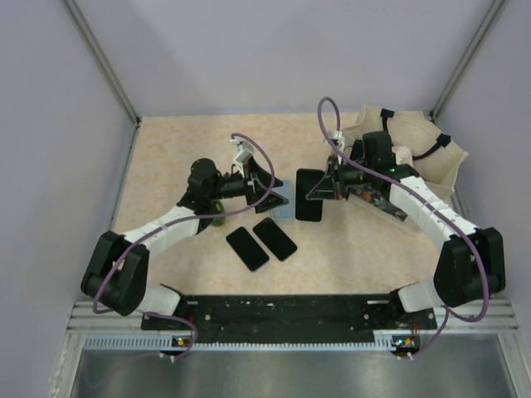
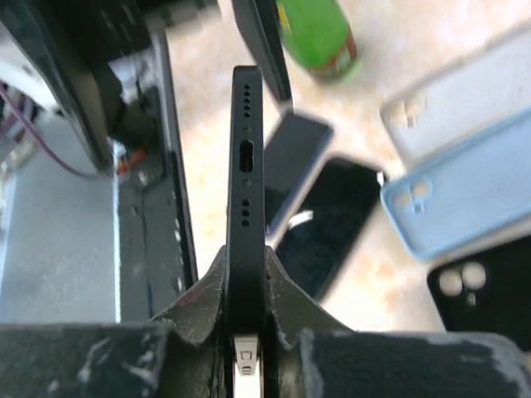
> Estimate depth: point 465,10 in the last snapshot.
The distance from the camera to point 465,10 in the last snapshot is 35.9 cm.
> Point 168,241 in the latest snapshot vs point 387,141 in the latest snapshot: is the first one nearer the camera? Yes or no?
no
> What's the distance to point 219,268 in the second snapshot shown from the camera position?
Point 219,268 in the second snapshot shown lies at roughly 11.4 cm from the camera.
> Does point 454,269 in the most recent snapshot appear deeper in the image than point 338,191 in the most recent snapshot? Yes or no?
no
